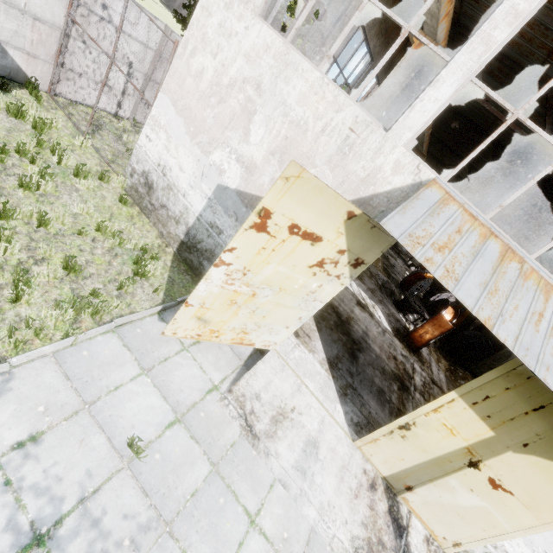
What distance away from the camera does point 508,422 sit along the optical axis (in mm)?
4930

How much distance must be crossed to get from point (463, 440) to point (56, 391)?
23.1ft

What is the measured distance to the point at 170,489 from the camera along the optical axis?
4.00 meters

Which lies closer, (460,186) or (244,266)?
(244,266)

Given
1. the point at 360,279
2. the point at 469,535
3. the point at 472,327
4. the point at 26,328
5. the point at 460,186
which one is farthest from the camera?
the point at 460,186

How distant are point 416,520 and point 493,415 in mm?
3133

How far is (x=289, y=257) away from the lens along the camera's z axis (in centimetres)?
457

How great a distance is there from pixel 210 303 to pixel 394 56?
15245mm

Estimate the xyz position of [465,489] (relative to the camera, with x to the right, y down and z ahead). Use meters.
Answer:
(3.75, 4.23, 5.49)

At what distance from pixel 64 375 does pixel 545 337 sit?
22.1ft

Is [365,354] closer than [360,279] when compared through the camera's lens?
Yes

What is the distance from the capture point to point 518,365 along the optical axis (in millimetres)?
4699

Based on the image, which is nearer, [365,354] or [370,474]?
[370,474]

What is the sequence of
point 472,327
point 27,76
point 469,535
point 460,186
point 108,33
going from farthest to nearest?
1. point 460,186
2. point 472,327
3. point 108,33
4. point 27,76
5. point 469,535

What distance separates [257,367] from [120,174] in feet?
23.7

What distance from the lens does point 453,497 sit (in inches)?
221

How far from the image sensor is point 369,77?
196 inches

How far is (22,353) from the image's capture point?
3977 mm

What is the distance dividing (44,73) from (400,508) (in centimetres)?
1537

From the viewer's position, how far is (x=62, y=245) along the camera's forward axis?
559cm

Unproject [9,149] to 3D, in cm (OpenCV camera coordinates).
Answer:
(-598, -286, 620)

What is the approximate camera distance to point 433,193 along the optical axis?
4418mm

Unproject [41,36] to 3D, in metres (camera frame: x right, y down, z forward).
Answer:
(-6.80, -6.92, 7.98)
